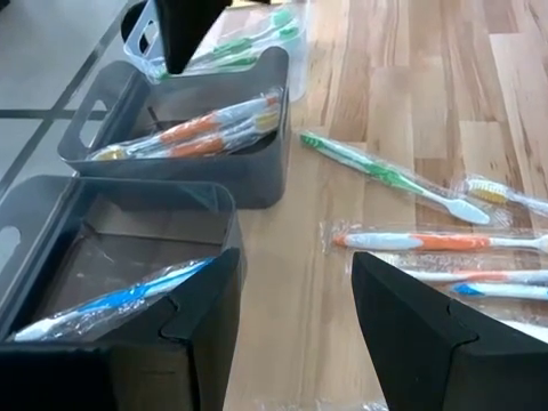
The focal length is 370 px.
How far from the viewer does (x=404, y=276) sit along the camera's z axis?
8.7 cm

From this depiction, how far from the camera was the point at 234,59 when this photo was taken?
0.412 m

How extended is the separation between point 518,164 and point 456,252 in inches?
4.45

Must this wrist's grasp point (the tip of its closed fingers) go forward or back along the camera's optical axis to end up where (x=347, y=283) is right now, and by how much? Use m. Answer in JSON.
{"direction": "forward", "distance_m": 0.190}

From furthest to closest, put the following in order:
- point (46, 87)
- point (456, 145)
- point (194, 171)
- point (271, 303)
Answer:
1. point (46, 87)
2. point (456, 145)
3. point (194, 171)
4. point (271, 303)

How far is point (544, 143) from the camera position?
34.5 cm

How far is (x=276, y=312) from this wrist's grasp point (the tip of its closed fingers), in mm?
198

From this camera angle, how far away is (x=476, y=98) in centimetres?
39.1

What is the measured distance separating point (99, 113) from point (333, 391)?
0.350 meters

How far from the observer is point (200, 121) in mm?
376

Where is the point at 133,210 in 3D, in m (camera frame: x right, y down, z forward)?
(-0.143, 0.005, 0.372)

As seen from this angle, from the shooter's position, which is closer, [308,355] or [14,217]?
[308,355]

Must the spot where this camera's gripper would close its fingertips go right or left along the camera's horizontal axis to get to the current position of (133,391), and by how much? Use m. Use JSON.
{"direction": "left", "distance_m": 0.023}

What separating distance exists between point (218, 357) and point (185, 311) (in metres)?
0.012

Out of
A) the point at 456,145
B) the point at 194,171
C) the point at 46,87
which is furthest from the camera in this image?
the point at 46,87

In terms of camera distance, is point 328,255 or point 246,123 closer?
point 328,255

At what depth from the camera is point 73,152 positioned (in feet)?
1.136

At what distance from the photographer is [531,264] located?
0.283 meters

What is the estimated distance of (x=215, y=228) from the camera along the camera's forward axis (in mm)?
351

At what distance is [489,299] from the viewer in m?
0.274

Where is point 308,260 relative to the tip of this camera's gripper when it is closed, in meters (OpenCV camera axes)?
(0.021, 0.027, 0.207)

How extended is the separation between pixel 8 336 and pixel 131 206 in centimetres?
14.7

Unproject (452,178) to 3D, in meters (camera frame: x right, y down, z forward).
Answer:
(0.163, -0.025, 0.339)

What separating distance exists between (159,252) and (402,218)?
0.223 m

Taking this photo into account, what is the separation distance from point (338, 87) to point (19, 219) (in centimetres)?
35.3

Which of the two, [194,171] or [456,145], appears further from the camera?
[456,145]

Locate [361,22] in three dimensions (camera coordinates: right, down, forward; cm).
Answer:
(11.9, -25.1, 50.7)
